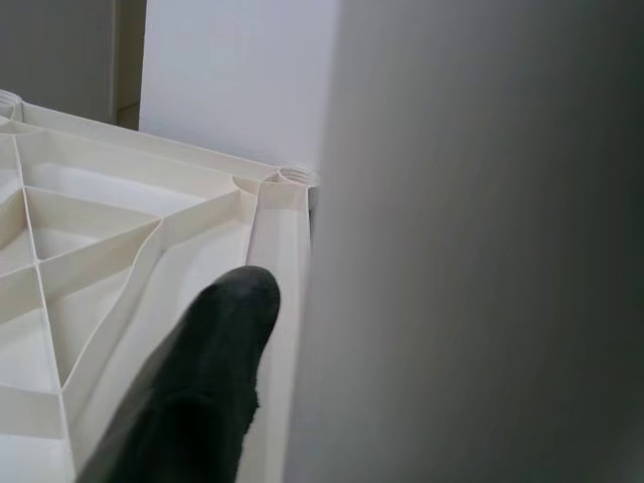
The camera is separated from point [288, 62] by 44.2 centimeters.
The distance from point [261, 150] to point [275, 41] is 11.7 centimeters.
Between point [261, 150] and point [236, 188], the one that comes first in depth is point [236, 188].
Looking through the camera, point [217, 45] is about 44.1 centimeters away.
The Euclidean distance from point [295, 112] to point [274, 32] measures 8.4 centimeters.
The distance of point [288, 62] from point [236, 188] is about 15.5 centimeters.
